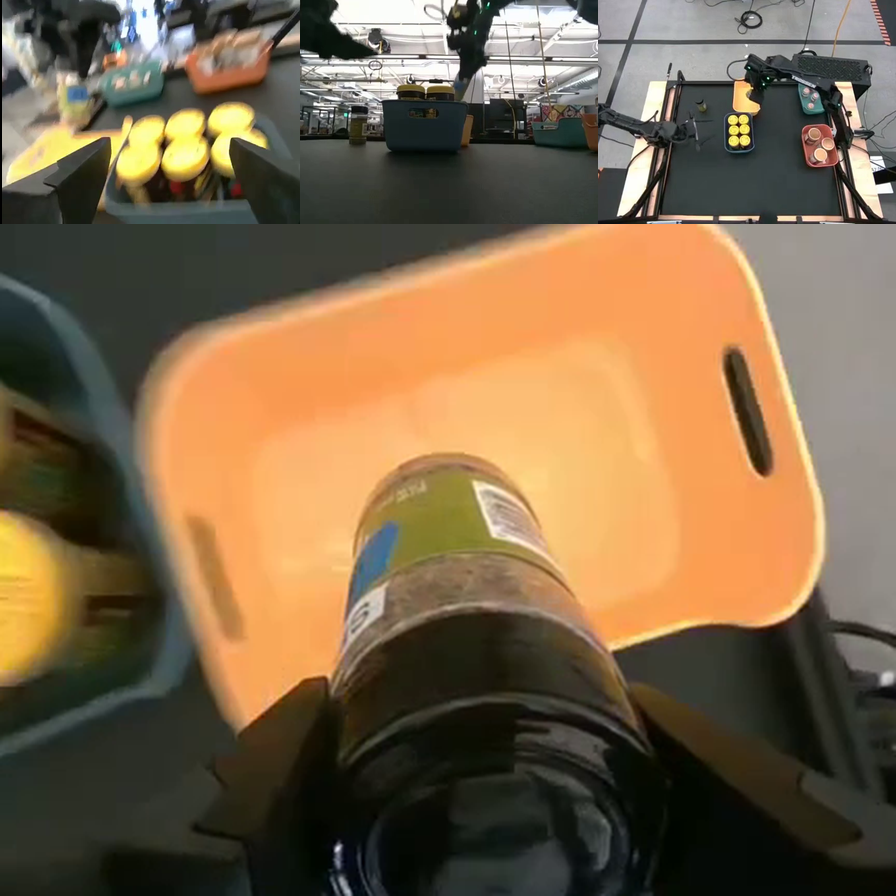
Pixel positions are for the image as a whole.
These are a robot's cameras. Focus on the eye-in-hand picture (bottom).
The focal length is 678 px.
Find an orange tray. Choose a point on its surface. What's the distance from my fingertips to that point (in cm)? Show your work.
Where the fingertips would meet: pixel (483, 714), depth ≈ 10.9 cm
Orange tray: pixel (582, 407), depth ≈ 29.6 cm
Forward = object depth − fingertip depth = 29.6 − 10.9 = 18.7 cm
Right of the fingertips ≈ 6.1 cm
Down from the fingertips ≈ -10.3 cm
Total distance = √(forward² + right² + down²) = √(18.7² + 6.1² + (-10.3)²) = 22.2 cm
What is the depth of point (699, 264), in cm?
22.8
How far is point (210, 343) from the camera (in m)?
0.215
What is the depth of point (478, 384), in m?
0.292
